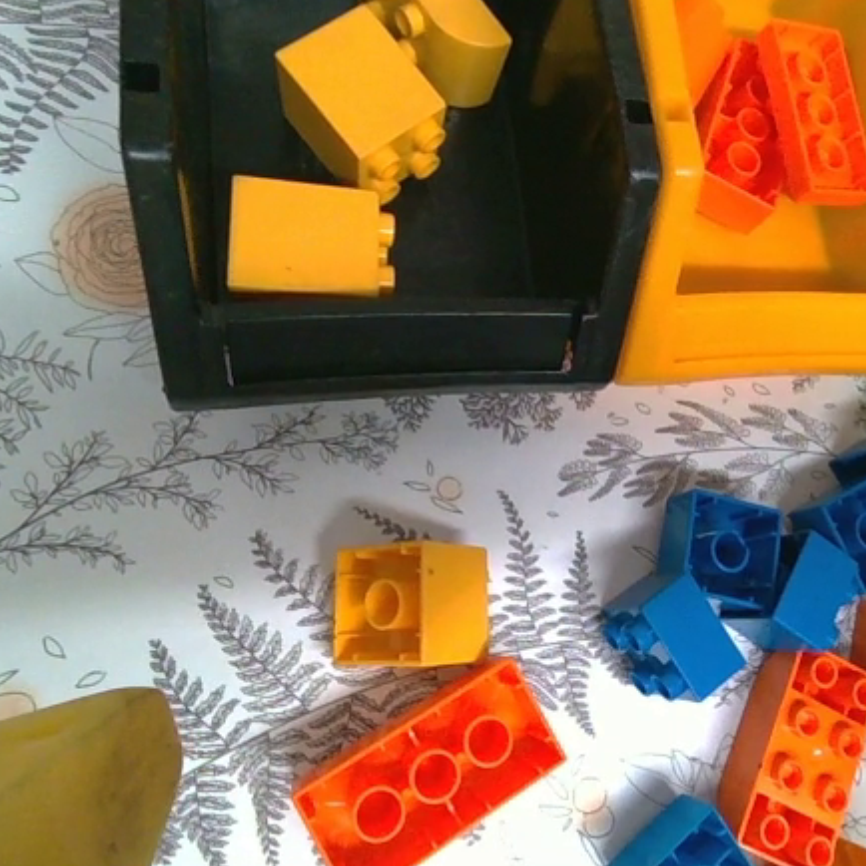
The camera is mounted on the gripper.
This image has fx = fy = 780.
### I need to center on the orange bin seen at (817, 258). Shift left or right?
Right.

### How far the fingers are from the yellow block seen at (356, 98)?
0.188 meters.

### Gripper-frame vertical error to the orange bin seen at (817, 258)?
0.003 meters up.

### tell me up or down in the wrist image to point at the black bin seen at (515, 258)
Up.

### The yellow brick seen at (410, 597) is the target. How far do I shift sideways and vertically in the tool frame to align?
0.038 meters left and 0.055 meters down.

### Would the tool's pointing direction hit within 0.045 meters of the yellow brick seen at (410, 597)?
Nope.

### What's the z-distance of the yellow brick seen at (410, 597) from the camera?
0.203 meters.

